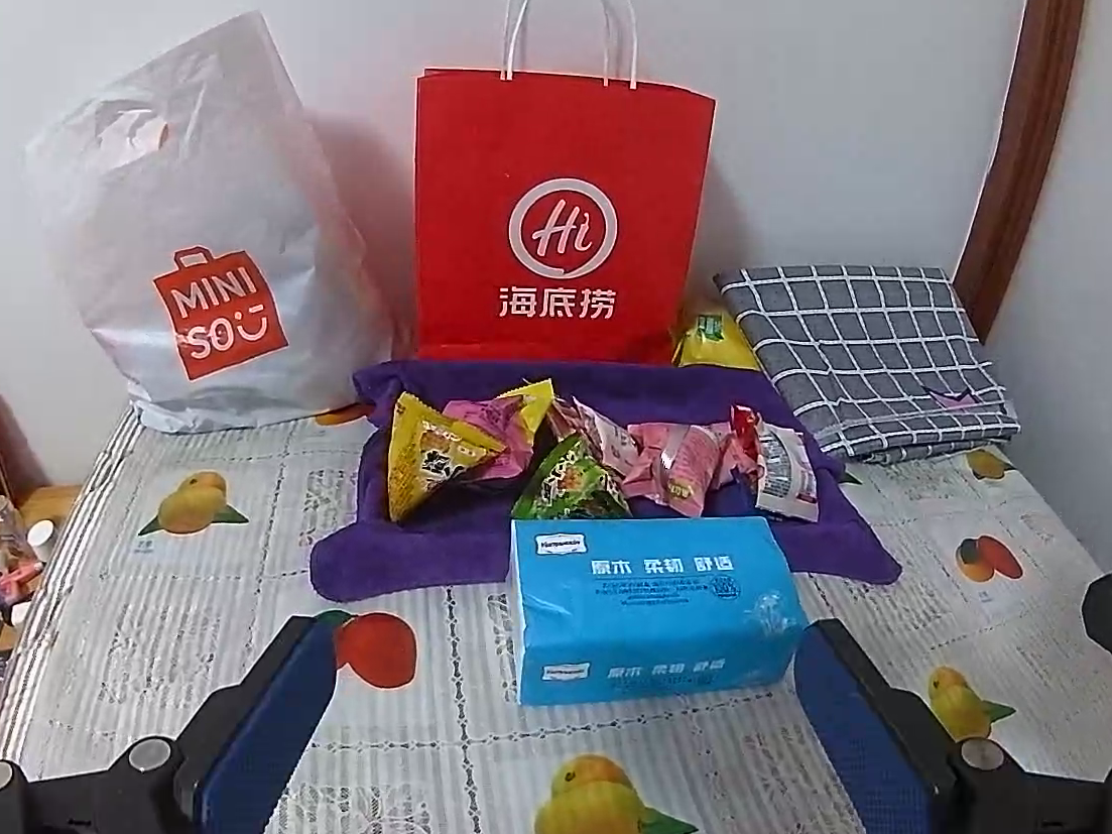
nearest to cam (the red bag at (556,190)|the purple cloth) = purple cloth
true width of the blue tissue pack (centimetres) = 9.7
